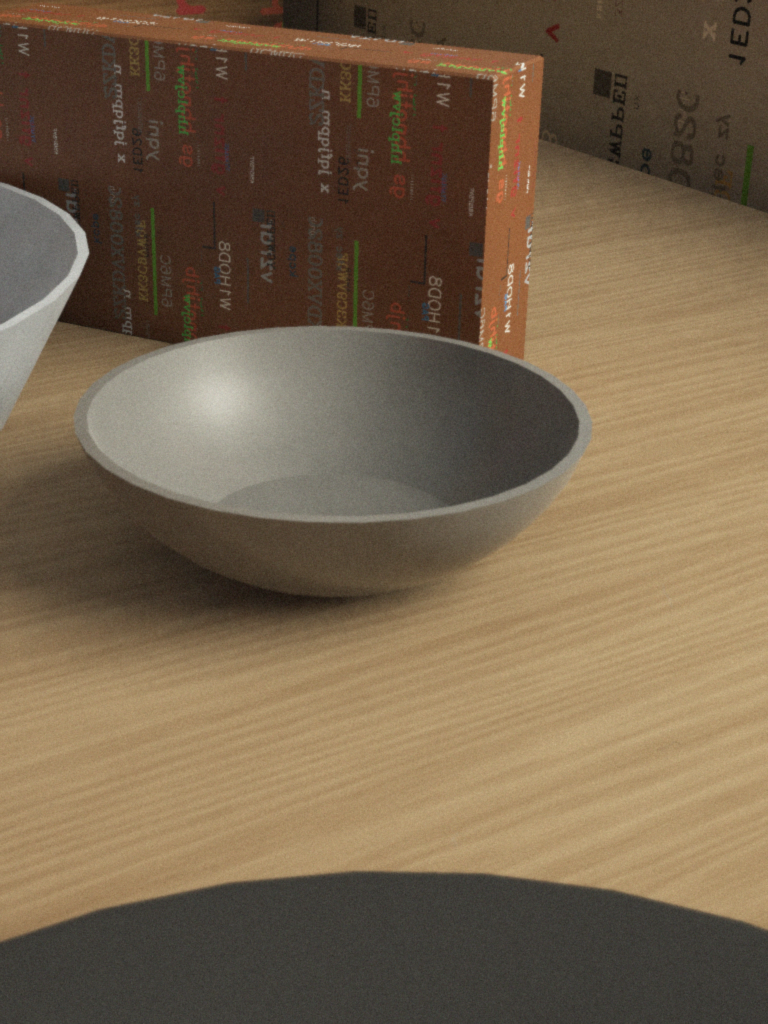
Q1. Checking: how far is the box at (275, 174) from my camera right now? Roughly is fine. Don't use digits.
A1. Forty-eight centimetres

Q2. Checking: how far is the bowl at (332, 453) from my camera right now? Roughly is fine. Don't use digits.
A2. Forty-three centimetres

Q3. Checking: how far is the spot at pixel (289, 451) from my camera right now? Roughly is fine. Don't use digits.
A3. Forty-two centimetres

Q4. Checking: how far is the spot at pixel (22, 160) from my camera right now? Roughly is fine. Don't use digits.
A4. Fifty-two centimetres

Q5. Checking: how far is the spot at pixel (520, 161) from my camera right now? Roughly is fine. Don't use digits.
A5. Forty-seven centimetres

Q6. Checking: how far is the spot at pixel (740, 869) from my camera right now? Roughly is fine. Don't use digits.
A6. Twenty-nine centimetres

